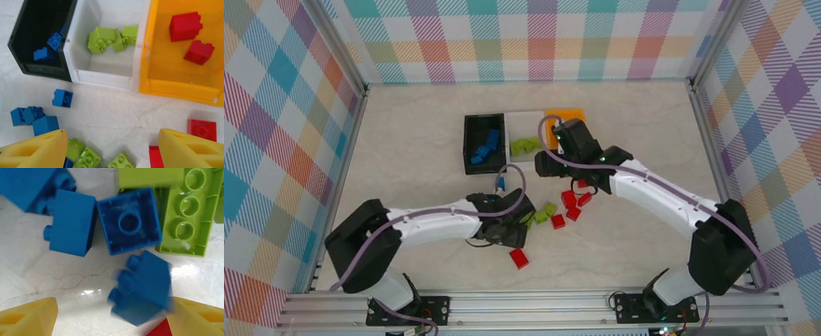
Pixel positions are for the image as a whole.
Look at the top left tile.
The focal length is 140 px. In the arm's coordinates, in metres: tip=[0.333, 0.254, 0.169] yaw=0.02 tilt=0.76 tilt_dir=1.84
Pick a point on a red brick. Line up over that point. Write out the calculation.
Red brick: at (201, 130)
Where the gripper would land: (132, 128)
Offset right in the image ≈ 0.098 m
Offset up in the image ≈ -0.003 m
Image right, in the arm's axes = (cos(yaw), sin(yaw)) = (cos(0.02), sin(0.02)) = (1.000, 0.020)
Image up, in the arm's axes = (-sin(yaw), cos(yaw)) = (-0.020, 1.000)
Move = offset right · image right + offset up · image up = 0.098 · (1.000, 0.020) + (-0.003) · (-0.020, 1.000) = (0.098, -0.001) m
New position = tip + move = (0.333, 0.254) + (0.098, -0.001) = (0.431, 0.253) m
Length of the move = √(0.098² + (-0.001)²) = 0.098 m
Already lined up (within 0.02 m)? 0.098 ≥ 0.02, so no
